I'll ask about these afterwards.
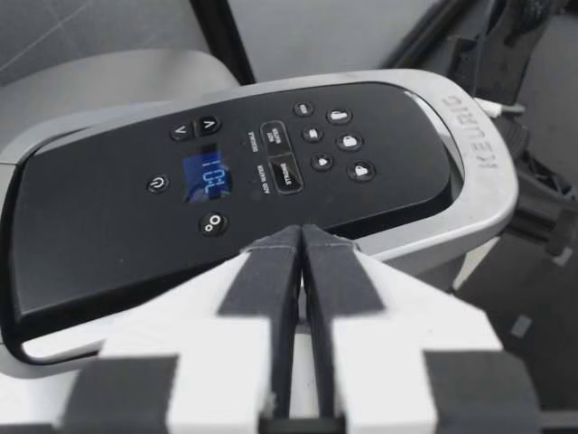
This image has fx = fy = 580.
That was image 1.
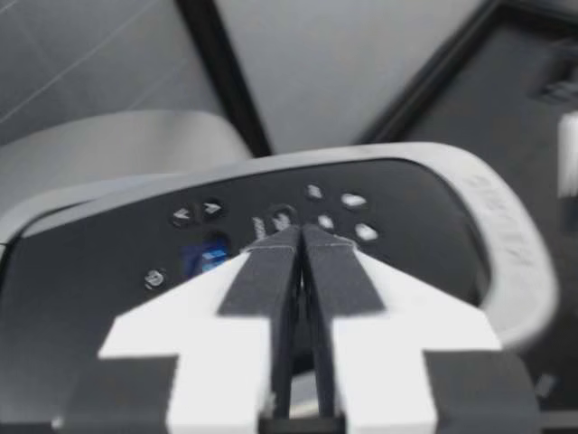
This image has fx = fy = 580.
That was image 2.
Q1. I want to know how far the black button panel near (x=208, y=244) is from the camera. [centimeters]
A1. 21.1 cm

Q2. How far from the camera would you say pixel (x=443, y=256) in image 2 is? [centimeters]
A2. 20.3 cm

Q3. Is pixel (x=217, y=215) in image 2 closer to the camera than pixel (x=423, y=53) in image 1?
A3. Yes

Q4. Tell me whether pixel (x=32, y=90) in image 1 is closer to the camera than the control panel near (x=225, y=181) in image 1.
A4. No

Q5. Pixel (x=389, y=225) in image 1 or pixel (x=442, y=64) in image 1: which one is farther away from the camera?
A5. Pixel (x=442, y=64) in image 1

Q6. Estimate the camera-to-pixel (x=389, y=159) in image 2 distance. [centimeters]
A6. 23.7 cm

